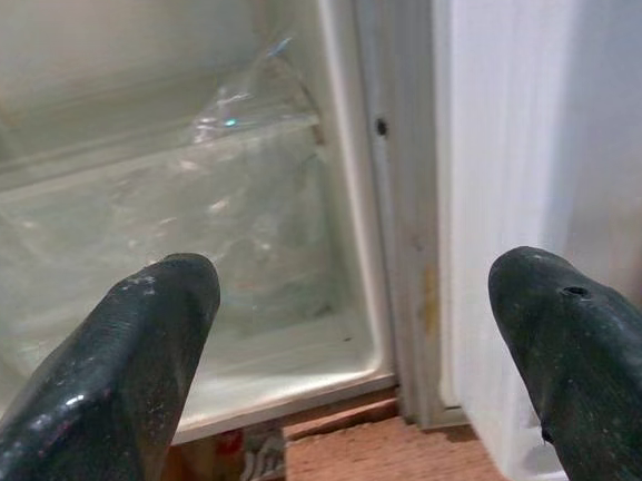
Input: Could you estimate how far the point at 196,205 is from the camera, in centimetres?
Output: Roughly 40.0 cm from the viewpoint.
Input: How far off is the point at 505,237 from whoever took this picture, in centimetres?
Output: The depth is 20.2 cm.
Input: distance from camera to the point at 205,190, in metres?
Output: That's 0.393 m.
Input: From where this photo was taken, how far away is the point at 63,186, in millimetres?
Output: Its depth is about 368 mm.
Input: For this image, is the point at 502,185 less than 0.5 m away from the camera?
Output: yes
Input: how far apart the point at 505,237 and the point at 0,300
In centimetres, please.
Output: Roughly 44.3 cm.
